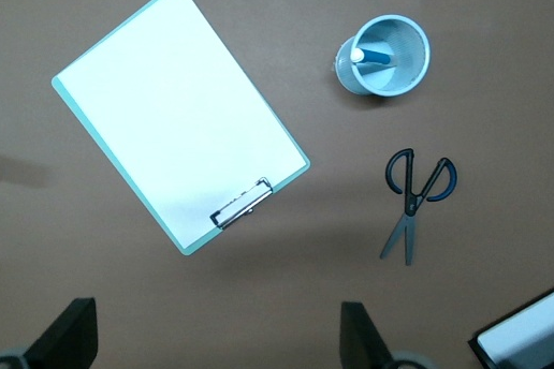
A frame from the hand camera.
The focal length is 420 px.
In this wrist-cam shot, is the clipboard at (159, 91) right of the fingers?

No.

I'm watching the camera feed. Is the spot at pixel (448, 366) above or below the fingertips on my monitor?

Below.

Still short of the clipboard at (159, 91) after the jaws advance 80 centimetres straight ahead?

No.

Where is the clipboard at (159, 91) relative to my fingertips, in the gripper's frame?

10.8 centimetres to the left / 10.6 centimetres up / 41.9 centimetres forward.

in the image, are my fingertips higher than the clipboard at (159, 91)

No.

